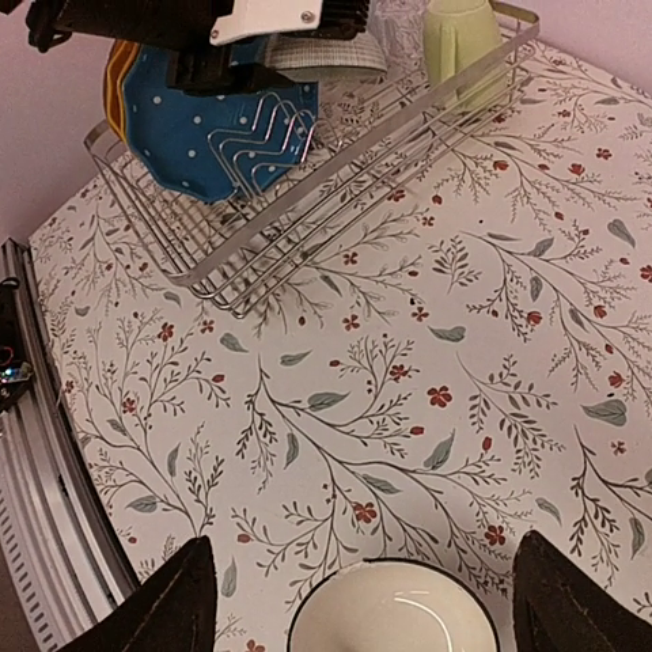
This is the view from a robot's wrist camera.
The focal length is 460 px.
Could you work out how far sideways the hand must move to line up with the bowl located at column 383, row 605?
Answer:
1.7 cm right
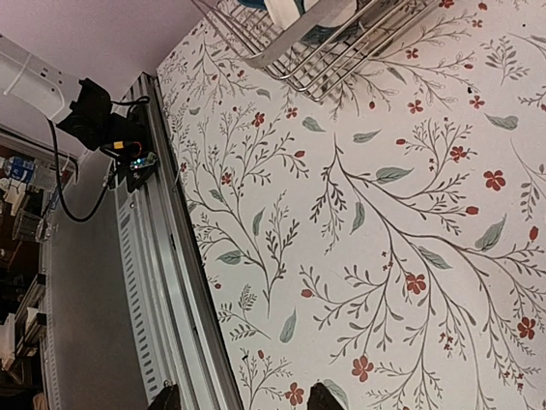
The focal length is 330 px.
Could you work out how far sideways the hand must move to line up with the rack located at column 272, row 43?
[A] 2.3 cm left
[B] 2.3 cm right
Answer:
[B] 2.3 cm right
